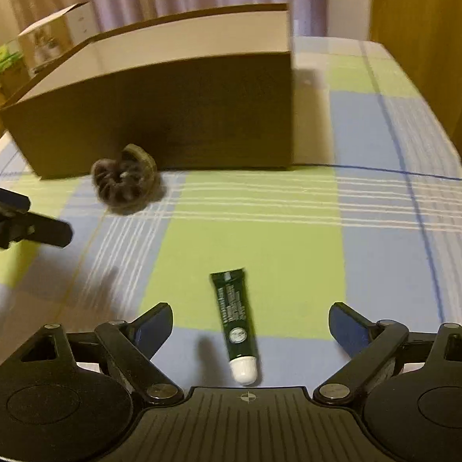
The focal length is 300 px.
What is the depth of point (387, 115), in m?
0.33
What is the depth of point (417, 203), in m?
0.24
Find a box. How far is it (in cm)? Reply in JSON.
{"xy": [170, 113], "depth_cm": 23.6}
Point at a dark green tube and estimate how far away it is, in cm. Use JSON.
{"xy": [235, 318], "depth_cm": 18.0}
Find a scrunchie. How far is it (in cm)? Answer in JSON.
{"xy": [125, 190], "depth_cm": 25.0}
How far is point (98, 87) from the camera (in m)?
0.21
